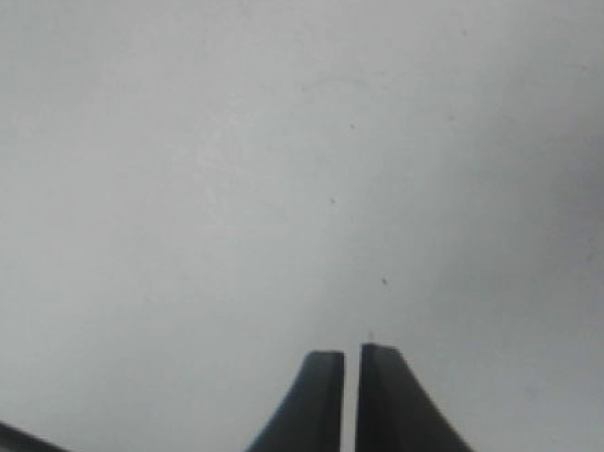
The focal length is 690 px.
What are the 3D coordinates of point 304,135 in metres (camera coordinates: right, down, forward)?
(0.001, -0.030, 0.228)

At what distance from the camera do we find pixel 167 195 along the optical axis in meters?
0.238

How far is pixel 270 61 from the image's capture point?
0.226 meters

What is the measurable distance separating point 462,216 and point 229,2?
0.104 meters

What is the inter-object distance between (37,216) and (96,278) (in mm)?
29

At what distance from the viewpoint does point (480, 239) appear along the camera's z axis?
0.226 m

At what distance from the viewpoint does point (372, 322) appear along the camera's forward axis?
23.5cm

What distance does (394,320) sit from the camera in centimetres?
23.4

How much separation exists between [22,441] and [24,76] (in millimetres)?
132

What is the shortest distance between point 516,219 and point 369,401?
14.2 cm

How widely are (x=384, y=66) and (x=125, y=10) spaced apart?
87 mm

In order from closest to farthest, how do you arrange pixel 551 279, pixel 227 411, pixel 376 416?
pixel 376 416 → pixel 551 279 → pixel 227 411

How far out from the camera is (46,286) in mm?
250

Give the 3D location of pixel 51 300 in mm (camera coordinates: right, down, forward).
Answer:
(-88, 26, 251)

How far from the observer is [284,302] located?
0.783 ft

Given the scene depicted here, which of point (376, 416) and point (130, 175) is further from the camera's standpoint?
point (130, 175)

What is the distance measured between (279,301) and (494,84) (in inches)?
4.02

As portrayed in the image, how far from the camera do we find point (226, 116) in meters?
0.230

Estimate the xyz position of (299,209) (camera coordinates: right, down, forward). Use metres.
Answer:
(-0.001, -0.006, 0.232)

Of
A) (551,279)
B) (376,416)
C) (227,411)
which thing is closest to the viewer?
(376,416)

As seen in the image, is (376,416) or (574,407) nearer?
(376,416)

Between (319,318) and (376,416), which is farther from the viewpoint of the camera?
(319,318)

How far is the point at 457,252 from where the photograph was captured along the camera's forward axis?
0.746 feet
